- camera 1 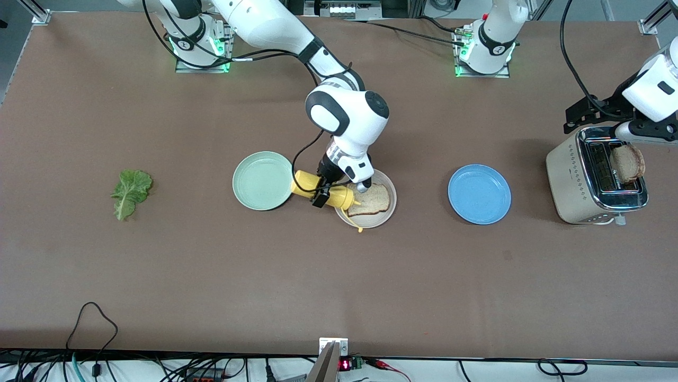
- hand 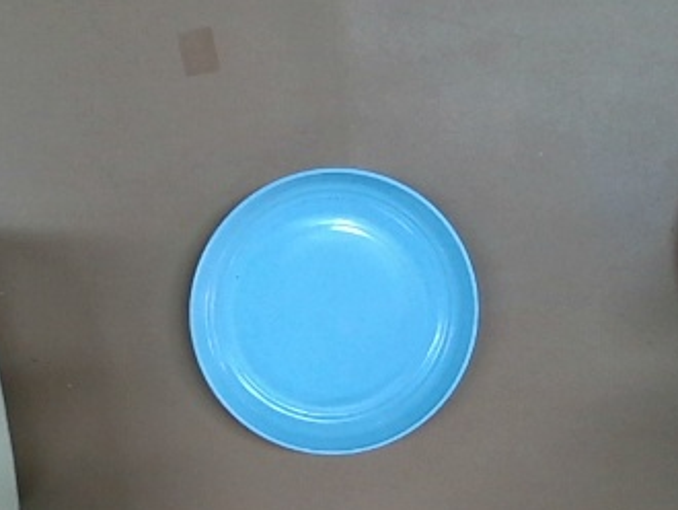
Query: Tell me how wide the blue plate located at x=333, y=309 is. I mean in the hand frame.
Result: 20.0 cm
